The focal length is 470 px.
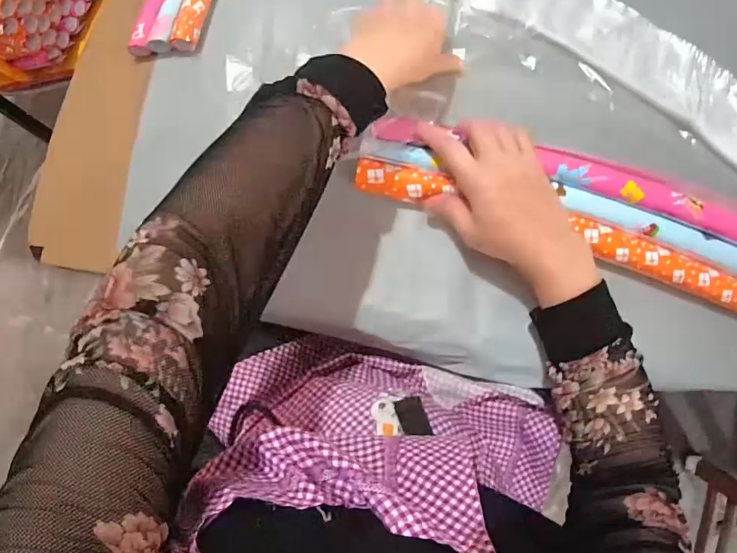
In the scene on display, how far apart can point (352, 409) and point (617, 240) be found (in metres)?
0.277

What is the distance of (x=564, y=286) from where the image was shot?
339mm

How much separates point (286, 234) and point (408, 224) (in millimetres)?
153

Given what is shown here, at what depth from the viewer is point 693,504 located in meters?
0.754

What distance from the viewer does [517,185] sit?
0.343 m

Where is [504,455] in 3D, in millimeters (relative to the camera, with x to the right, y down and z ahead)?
(133, 172, 420)

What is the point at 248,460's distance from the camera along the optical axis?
279 mm

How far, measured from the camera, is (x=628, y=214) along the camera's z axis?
37.2 cm

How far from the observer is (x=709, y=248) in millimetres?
361

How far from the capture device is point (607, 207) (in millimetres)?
374

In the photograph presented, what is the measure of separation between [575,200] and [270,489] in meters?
0.332

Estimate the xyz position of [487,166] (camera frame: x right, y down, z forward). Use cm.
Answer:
(9.1, -8.5, 34.7)

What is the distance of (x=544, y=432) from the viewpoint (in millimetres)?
398

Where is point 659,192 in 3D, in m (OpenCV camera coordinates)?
(0.264, -0.084, 0.367)

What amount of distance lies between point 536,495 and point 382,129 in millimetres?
370

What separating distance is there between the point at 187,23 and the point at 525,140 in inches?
14.61

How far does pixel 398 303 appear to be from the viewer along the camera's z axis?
0.409 m
